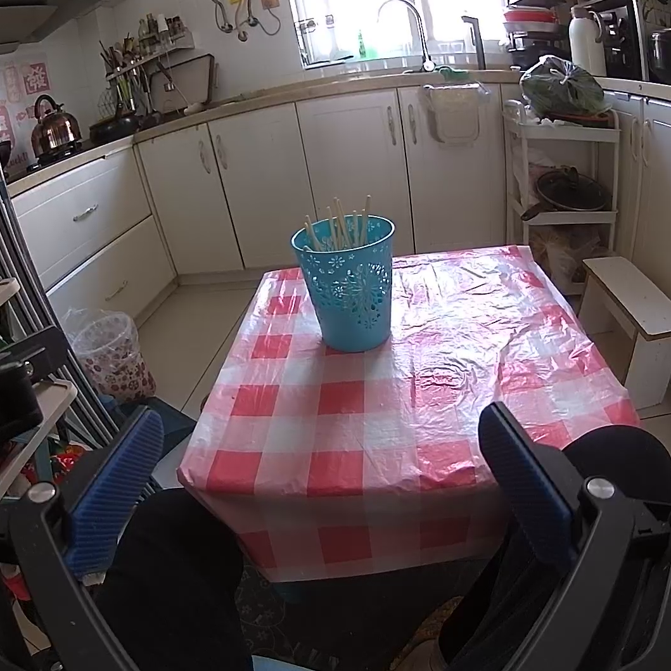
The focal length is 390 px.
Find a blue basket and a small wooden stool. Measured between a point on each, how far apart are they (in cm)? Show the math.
Blue basket: pixel (347, 284), depth ≈ 47.4 cm
Small wooden stool: pixel (618, 292), depth ≈ 77.9 cm
Offset across the image ≈ 72.2 cm
Depth offset = 77.9 - 47.4 = 30.5 cm
Total distance = sqrt(offset across the image^2 + depth offset^2) = sqrt(72.2^2 + 30.5^2) = 78.4 cm
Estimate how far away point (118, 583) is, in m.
0.268
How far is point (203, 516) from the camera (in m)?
0.407
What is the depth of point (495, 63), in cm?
145.5
